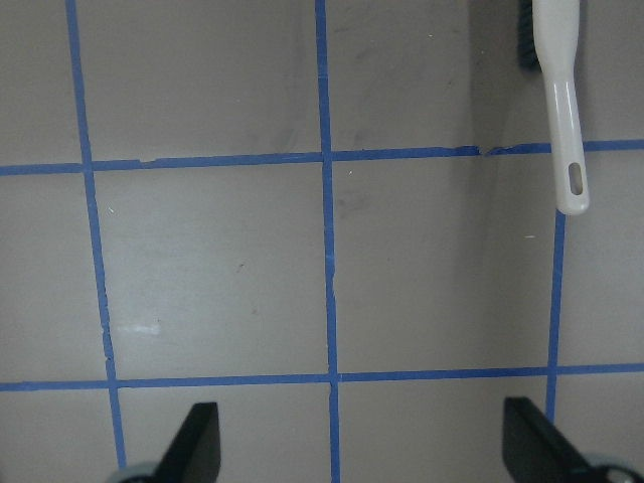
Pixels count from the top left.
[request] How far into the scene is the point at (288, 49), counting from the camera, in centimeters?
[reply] 45.7 centimeters
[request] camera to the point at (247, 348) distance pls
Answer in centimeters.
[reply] 50.8 centimeters
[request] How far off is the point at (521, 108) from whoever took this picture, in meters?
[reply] 0.462 meters
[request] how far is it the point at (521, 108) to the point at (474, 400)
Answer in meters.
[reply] 0.314 meters
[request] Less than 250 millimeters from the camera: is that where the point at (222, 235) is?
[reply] no
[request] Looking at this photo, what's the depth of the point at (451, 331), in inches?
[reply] 19.8 inches
